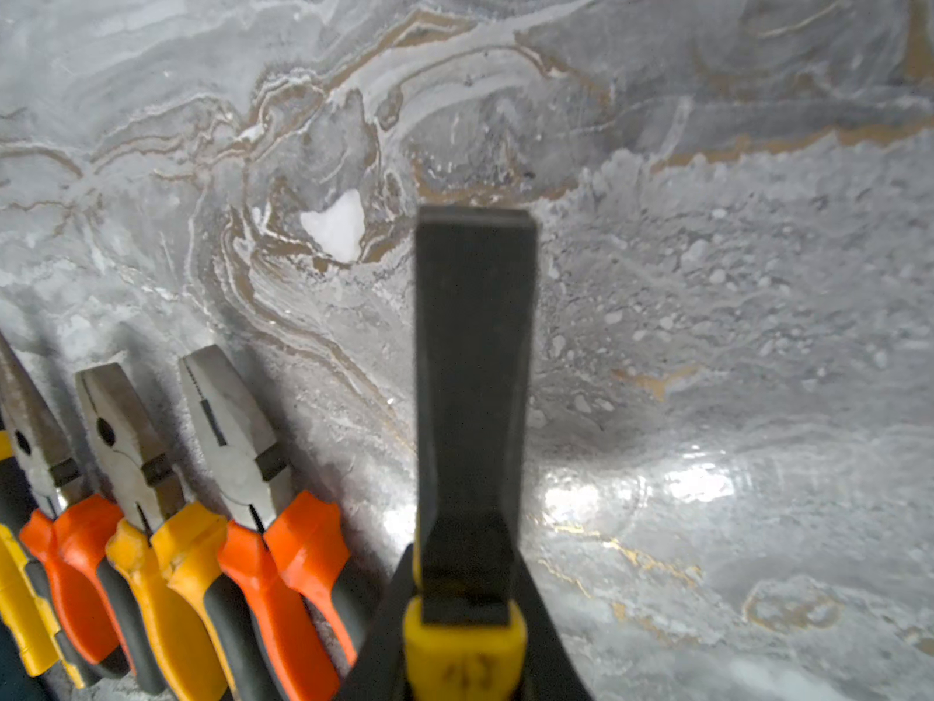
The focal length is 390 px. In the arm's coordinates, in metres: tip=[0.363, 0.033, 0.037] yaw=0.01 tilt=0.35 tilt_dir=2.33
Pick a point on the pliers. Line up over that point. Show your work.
Pliers: at (286, 553)
Spot straight below the gripper: (490, 499)
Error right in the image ≈ -0.063 m
Error up in the image ≈ -0.019 m
Image right, in the arm's axes = (cos(yaw), sin(yaw)) = (cos(0.01), sin(0.01)) = (1.000, 0.010)
Image up, in the arm's axes = (-sin(yaw), cos(yaw)) = (-0.010, 1.000)
Move = error right * image right + error up * image up = -0.063 * (1.000, 0.010) + (-0.019) * (-0.010, 1.000) = (-0.063, -0.020) m
Target = tip + move = (0.363, 0.033) + (-0.063, -0.020) = (0.300, 0.013) m
Distance to move = sqrt((-0.063)^2 + (-0.020)^2) = 0.066 m
Lined up already (within 0.02 m)? 0.066 >= 0.02, so no
